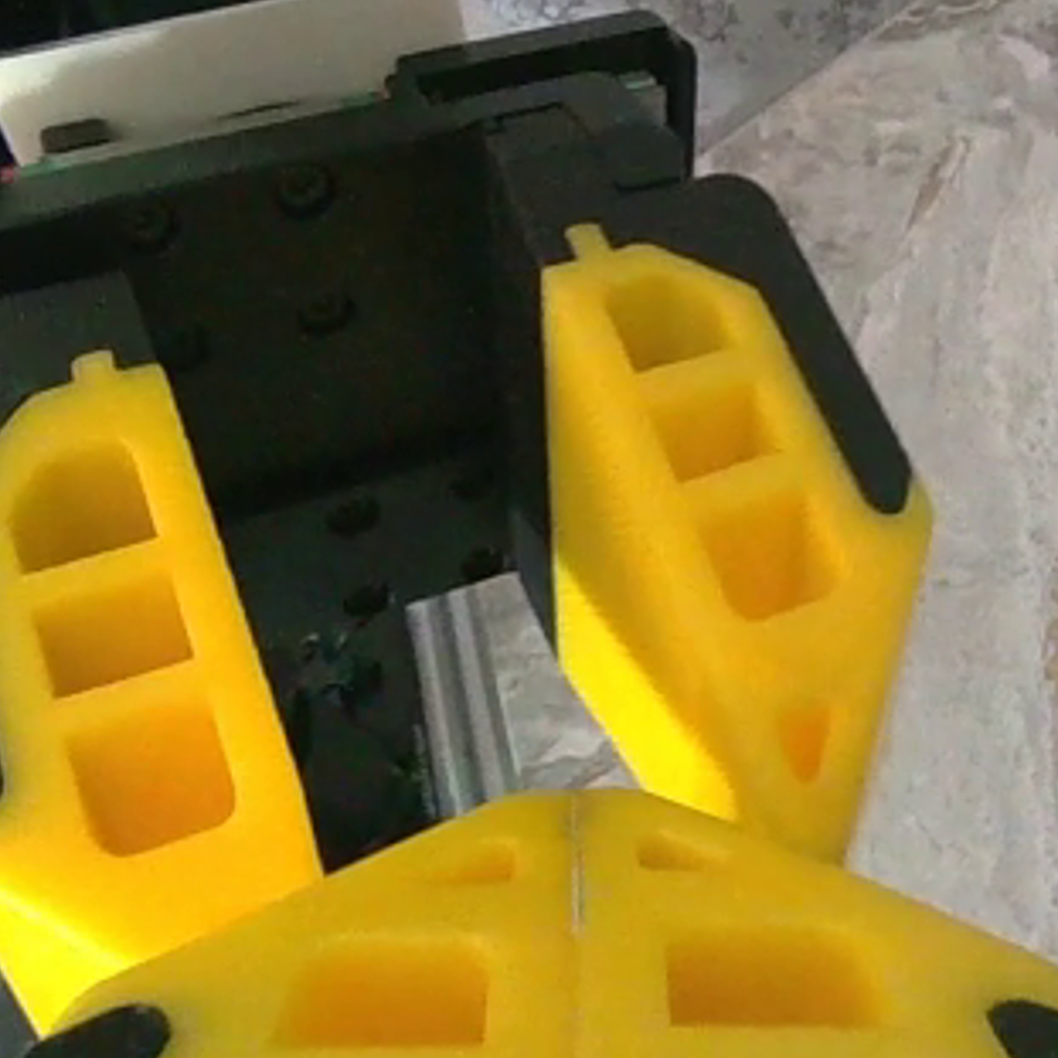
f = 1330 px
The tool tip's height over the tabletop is 0.315 metres.
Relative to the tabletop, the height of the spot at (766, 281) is 0.305 metres.
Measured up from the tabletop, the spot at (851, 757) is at 0.297 metres.
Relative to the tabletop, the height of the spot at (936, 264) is 0.000 metres.
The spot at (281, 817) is 0.325 metres above the tabletop.
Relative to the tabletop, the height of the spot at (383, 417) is 0.305 metres.
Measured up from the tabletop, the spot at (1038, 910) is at 0.000 metres.
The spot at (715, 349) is 0.305 metres above the tabletop.
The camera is 0.391 metres above the tabletop.
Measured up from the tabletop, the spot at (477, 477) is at 0.290 metres.
